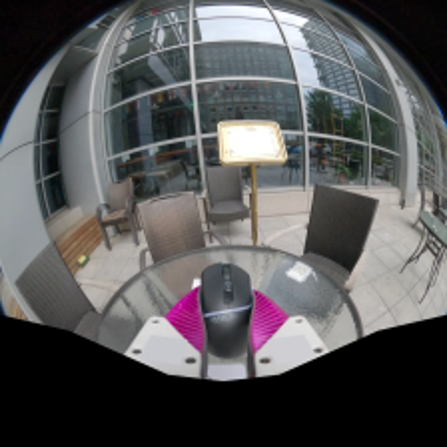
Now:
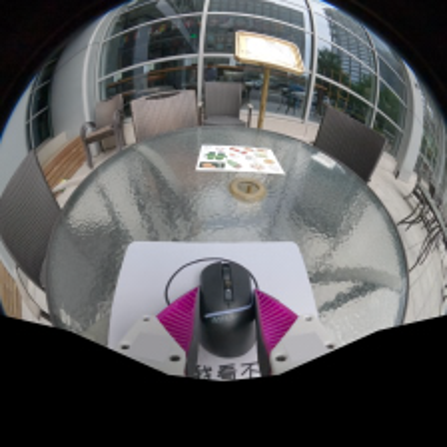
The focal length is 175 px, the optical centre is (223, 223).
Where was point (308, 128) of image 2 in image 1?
[310, 195]
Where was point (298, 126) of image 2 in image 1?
[300, 195]
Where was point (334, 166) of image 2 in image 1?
[307, 277]
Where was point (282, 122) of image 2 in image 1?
[284, 195]
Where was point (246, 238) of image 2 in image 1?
[213, 362]
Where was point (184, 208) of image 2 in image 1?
hidden
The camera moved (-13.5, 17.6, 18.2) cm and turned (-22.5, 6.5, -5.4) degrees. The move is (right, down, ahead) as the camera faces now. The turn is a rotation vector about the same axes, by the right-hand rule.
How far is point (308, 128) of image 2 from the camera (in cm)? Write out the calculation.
Same point in image 1: (310, 195)
Lens distortion: too large to triangulate
Depth by eye ≈ 248.2 cm
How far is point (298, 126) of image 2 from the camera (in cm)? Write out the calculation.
Same point in image 1: (300, 195)
Lens distortion: too large to triangulate
Depth by eye ≈ 246.1 cm
